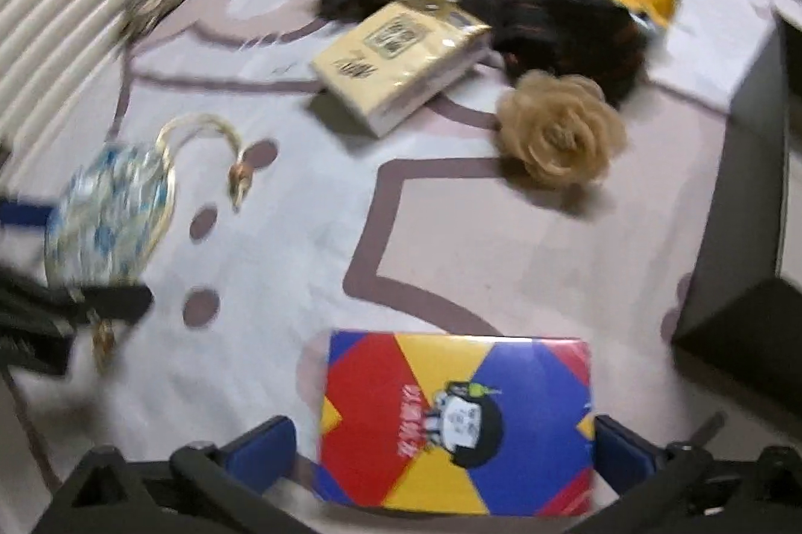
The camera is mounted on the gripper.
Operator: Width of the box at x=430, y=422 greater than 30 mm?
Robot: Yep.
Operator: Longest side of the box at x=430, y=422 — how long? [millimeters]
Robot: About 75 mm.
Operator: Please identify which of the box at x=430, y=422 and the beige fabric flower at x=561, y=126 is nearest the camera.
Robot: The box.
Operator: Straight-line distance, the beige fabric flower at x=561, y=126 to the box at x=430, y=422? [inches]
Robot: About 4.9 in.
